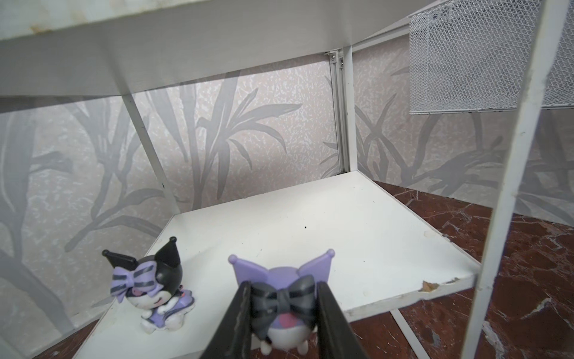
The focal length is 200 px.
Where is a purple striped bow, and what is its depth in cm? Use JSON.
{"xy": [138, 278], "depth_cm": 12.5}
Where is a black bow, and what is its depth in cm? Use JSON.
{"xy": [272, 302], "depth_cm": 8.5}
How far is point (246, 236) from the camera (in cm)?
22.4
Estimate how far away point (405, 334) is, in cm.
25.4
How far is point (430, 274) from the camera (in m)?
0.14
